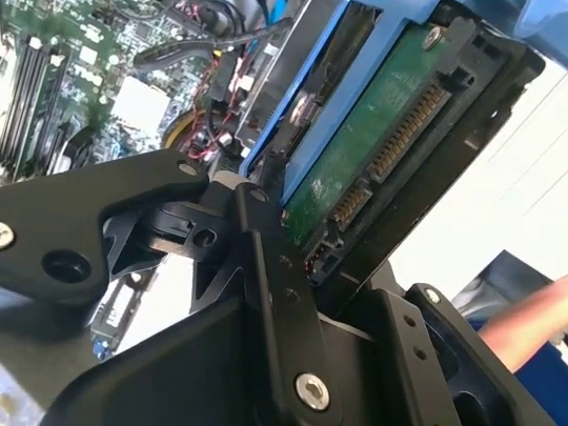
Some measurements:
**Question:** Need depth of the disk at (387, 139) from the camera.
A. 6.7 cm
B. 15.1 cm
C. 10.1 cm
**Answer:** C

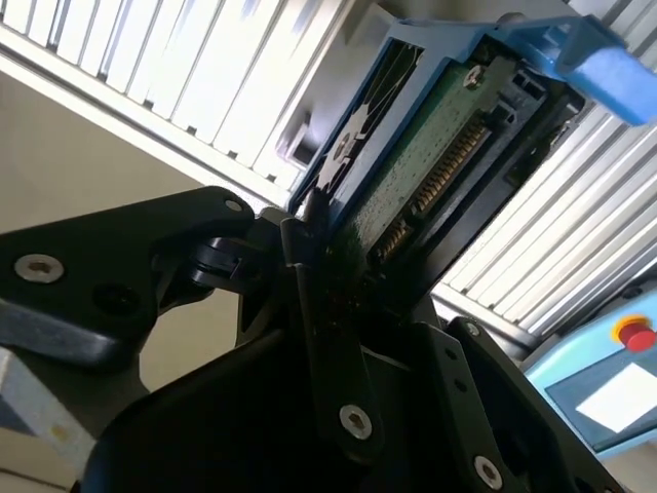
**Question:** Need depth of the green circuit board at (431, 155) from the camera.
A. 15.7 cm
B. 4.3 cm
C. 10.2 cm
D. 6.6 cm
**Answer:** C

